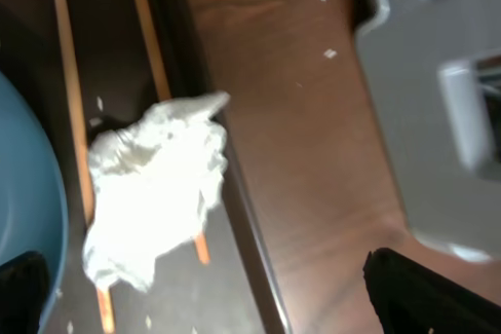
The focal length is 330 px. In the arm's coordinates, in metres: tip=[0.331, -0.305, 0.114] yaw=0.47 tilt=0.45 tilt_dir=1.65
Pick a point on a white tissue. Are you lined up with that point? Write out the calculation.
White tissue: pixel (157, 162)
Spot straight below the gripper: (176, 203)
Gap right in the image ~ -0.011 m
Gap up in the image ~ 0.023 m
Image right, in the arm's axes = (cos(yaw), sin(yaw)) = (cos(0.47), sin(0.47)) = (0.892, 0.453)
Image up, in the arm's axes = (-sin(yaw), cos(yaw)) = (-0.453, 0.892)
Move = gap right * image right + gap up * image up = -0.011 * (0.892, 0.453) + 0.023 * (-0.453, 0.892) = (-0.020, 0.016) m
Goal = tip + move = (0.331, -0.305) + (-0.020, 0.016) = (0.311, -0.289) m
Length of the move = sqrt((-0.020)**2 + 0.016**2) = 0.026 m
Lined up (within 0.02 m)? 0.026 >= 0.02, so no
